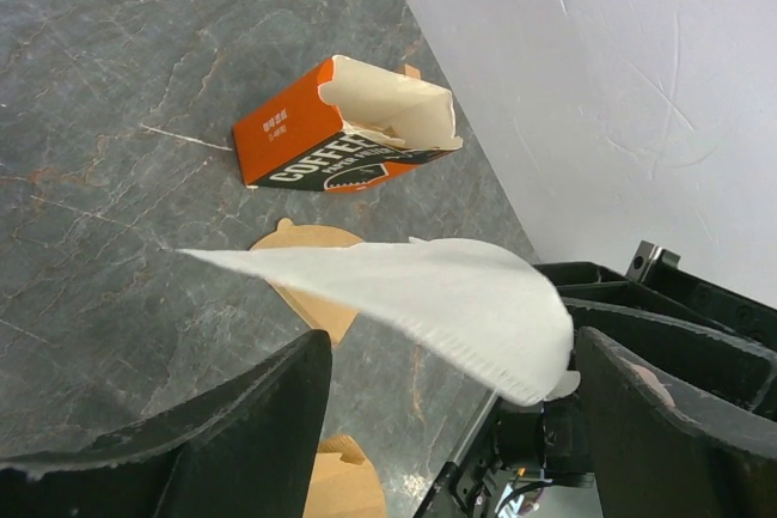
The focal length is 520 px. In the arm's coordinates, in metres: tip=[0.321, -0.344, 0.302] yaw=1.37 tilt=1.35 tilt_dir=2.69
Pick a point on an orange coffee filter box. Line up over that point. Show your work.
Orange coffee filter box: pixel (335, 140)
Spot straight below the gripper: (121, 408)
Offset right in the picture ~ 0.065 m
Offset up in the picture ~ 0.180 m
Picture right, in the arm's axes = (cos(yaw), sin(yaw)) = (cos(1.37), sin(1.37)) = (0.199, 0.980)
Picture up, in the arm's axes = (-sin(yaw), cos(yaw)) = (-0.980, 0.199)
Move = offset right * picture right + offset up * picture up = 0.065 * (0.199, 0.980) + 0.180 * (-0.980, 0.199) = (-0.163, 0.100) m
Goal = tip + move = (0.321, -0.344) + (-0.163, 0.100) = (0.158, -0.244) m
Length of the move = sqrt((-0.163)**2 + 0.100**2) = 0.191 m
Lined up to begin with (within 0.02 m)? 0.191 >= 0.02, so no
